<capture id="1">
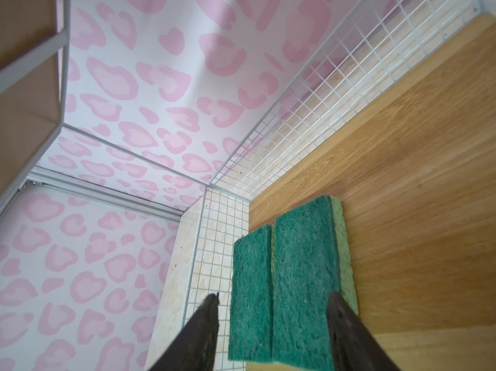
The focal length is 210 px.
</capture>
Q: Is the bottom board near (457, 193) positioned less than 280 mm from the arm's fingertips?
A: Yes.
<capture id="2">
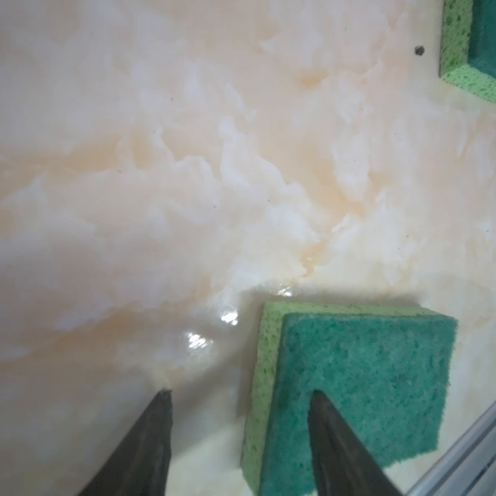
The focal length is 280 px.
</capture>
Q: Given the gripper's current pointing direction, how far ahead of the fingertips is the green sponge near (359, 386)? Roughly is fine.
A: Around 23 mm.
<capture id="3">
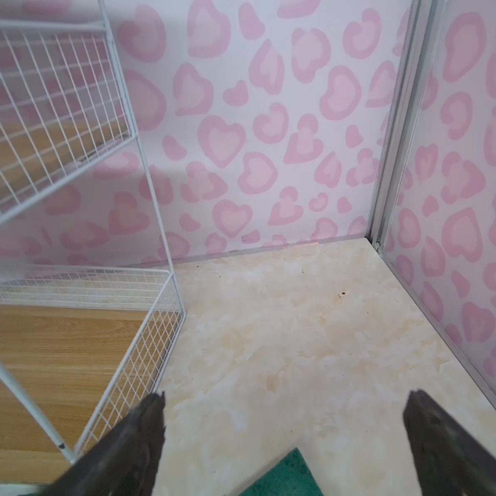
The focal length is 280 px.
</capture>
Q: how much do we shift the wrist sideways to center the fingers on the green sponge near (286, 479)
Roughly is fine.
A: 3 mm to the right.
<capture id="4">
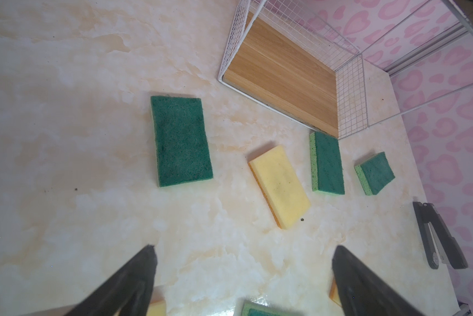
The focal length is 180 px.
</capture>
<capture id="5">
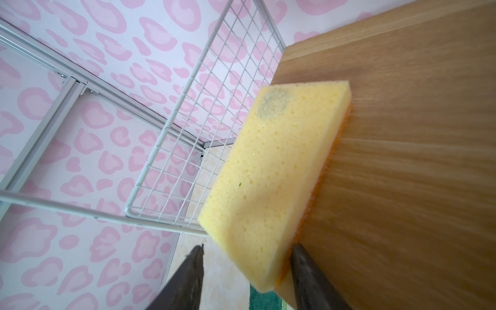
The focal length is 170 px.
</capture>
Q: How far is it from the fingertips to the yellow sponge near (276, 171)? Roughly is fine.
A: Around 46 mm.
